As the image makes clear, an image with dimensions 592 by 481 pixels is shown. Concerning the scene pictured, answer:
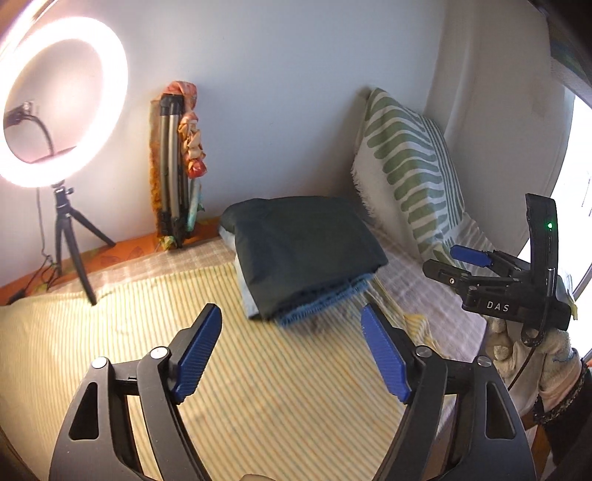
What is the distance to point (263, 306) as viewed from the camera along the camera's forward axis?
0.305 metres

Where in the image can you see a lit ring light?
(63,108)

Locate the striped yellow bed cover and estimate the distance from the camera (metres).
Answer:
[258, 387], 0.259 metres

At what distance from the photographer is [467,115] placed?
871mm

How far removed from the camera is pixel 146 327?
28.4 cm

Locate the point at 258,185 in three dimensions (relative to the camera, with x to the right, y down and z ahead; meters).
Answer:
(-0.089, -0.162, 0.583)

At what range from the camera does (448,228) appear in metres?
0.750

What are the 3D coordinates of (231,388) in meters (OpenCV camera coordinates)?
(-0.080, 0.186, 0.249)

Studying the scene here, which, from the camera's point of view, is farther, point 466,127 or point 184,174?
point 466,127

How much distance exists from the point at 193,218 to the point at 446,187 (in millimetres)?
920

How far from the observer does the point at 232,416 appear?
0.219 metres

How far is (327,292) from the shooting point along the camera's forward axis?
14.33 inches

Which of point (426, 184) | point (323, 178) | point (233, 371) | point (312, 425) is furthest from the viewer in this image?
point (323, 178)

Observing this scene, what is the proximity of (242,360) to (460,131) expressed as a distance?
4.970 ft

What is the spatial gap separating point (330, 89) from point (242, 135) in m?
0.286

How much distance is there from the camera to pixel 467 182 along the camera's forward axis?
102.6cm

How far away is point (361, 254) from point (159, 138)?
41.7 cm

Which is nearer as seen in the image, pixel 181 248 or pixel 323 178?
pixel 181 248

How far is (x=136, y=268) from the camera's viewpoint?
1.203 ft
